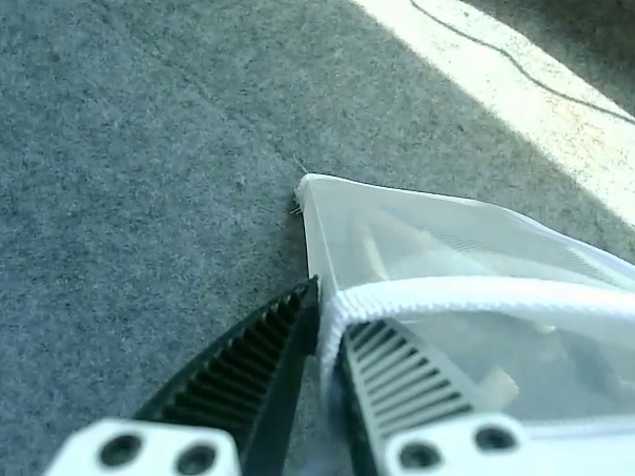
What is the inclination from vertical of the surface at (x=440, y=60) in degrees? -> 90
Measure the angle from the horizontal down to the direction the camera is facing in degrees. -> 78
